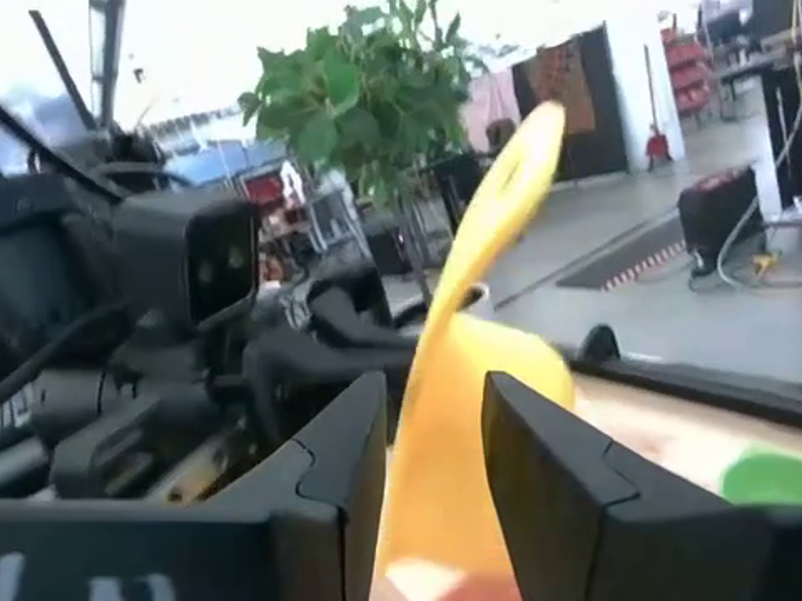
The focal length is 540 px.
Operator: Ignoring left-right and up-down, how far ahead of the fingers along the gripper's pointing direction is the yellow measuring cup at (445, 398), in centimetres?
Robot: 2.7 centimetres.
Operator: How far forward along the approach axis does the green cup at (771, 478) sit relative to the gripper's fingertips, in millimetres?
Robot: 206 millimetres.
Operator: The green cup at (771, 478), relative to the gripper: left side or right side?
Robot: Right.
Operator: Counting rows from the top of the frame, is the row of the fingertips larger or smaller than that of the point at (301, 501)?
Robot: Smaller.
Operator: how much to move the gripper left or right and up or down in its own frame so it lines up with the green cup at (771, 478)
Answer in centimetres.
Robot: Right: 25.3 centimetres; down: 18.3 centimetres.
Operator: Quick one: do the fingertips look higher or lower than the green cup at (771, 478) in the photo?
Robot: Higher.
